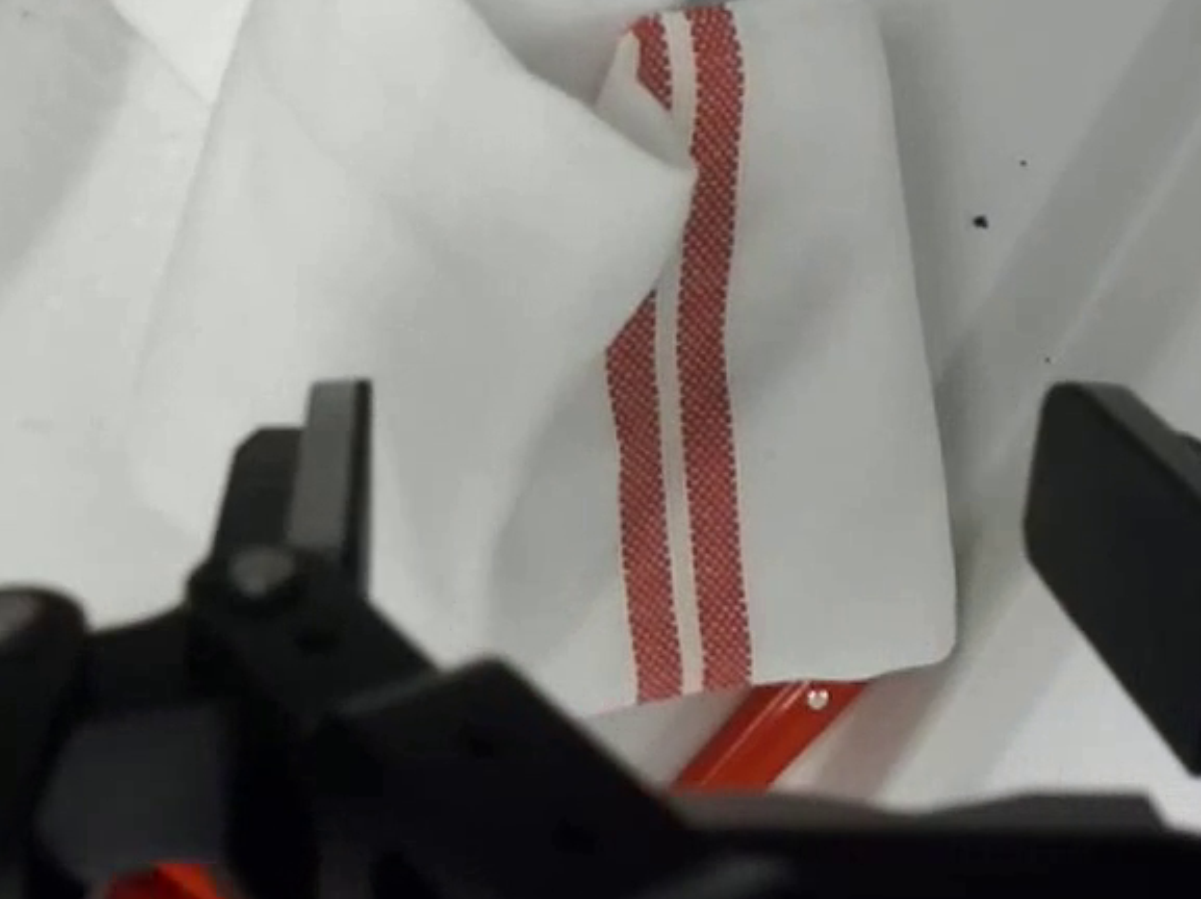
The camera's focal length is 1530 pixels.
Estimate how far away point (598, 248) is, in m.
0.238
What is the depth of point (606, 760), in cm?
9.2
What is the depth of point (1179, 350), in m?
0.310
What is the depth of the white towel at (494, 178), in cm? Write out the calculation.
Physical span ≈ 13.7 cm
Endpoints: (185, 217), (891, 129)
Span in the image = √((891 − 185)² + (217 − 129)²) = 711 px
Depth = focal length × physical span ÷ span in the image = 1530 × 13.7 ÷ 711 = 29.5 cm
